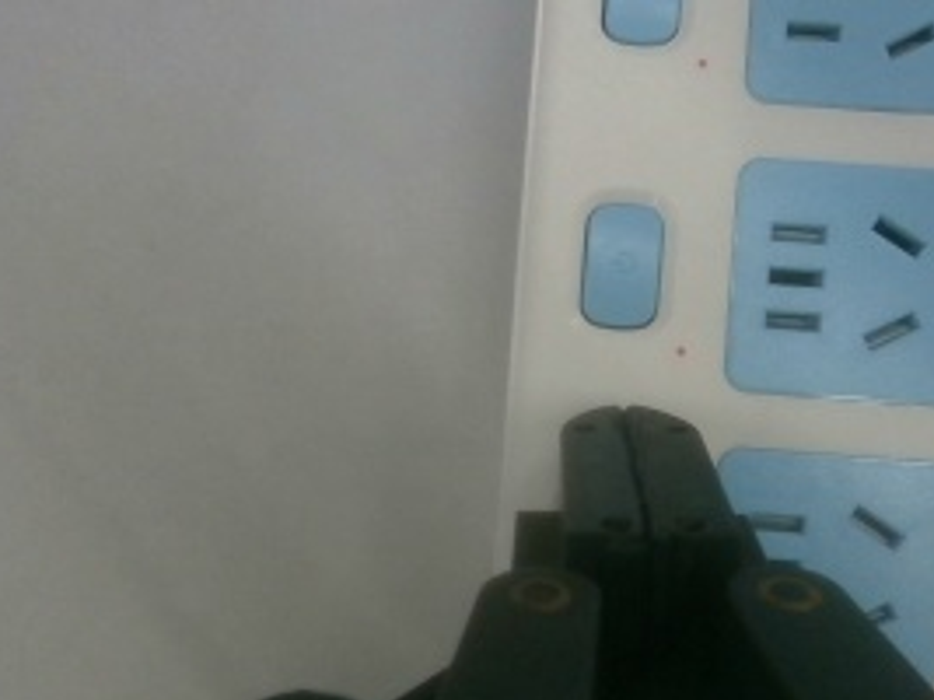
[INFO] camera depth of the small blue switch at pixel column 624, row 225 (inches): 4.4
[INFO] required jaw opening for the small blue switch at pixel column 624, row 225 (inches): 0.4
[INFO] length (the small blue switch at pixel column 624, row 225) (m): 0.018
